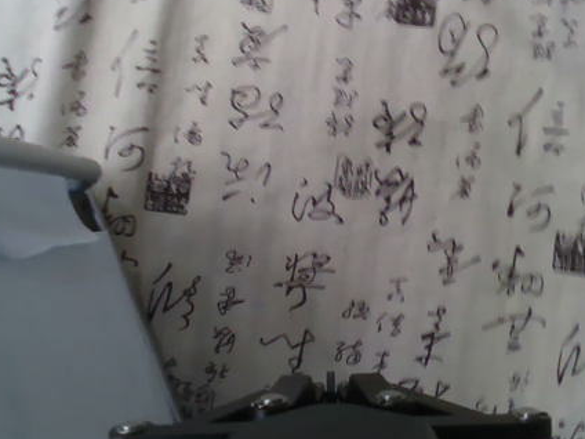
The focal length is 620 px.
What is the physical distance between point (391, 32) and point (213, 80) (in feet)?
0.46

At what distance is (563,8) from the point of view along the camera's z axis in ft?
1.50

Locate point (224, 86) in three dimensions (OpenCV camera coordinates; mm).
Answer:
(-51, -100, 474)

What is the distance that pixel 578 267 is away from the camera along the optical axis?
0.46 metres

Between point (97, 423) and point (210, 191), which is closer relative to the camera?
point (97, 423)

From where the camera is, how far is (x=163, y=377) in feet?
1.44

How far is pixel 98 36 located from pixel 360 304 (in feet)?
0.92

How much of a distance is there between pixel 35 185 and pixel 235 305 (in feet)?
0.56

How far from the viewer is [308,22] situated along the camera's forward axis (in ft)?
1.54

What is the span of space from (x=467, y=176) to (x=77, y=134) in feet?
0.96

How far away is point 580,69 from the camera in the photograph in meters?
0.46

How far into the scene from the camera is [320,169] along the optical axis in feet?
1.54

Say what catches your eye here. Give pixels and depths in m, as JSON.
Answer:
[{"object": "door", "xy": [15, 319], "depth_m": 0.291}]

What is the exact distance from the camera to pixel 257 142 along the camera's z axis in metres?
0.47

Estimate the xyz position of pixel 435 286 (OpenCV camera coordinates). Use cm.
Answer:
(10.7, 5.0, 46.1)

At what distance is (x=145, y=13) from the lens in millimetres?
475
